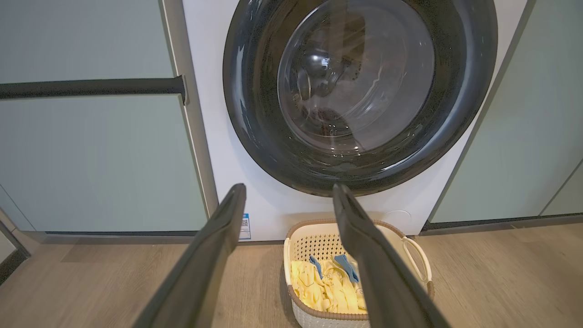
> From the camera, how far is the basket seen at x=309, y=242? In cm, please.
About 60.3 cm.
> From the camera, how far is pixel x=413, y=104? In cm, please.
About 45.5 cm.
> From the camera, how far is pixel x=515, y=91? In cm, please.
About 45.6 cm.
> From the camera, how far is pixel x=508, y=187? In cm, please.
About 61.6 cm.
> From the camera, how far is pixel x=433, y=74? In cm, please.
About 41.3 cm.
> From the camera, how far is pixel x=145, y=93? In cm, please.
About 42.4 cm.
